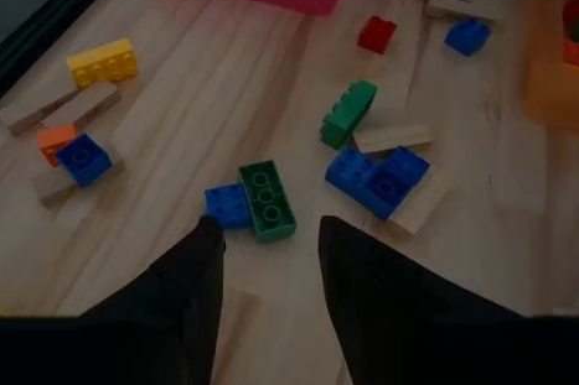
Suppose the wooden block at (382, 139) gets carried past the blue brick at (82, 157) to its far side. Would it go left or right across the image?
Left.
Should the camera pan right to bring the blue brick at (82, 157) to the centre of the shot?
No.
A person faces the camera. To push the green brick at (273, 218) toward the wooden block at (382, 139), which way should they slide it, their left or right?
Left.
